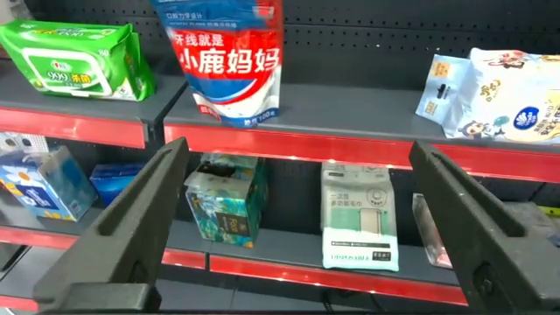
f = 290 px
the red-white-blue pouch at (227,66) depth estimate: 374mm.
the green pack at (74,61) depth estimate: 429mm.
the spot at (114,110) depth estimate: 459mm.
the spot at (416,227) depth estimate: 770mm.
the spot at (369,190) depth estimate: 717mm.
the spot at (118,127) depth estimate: 447mm.
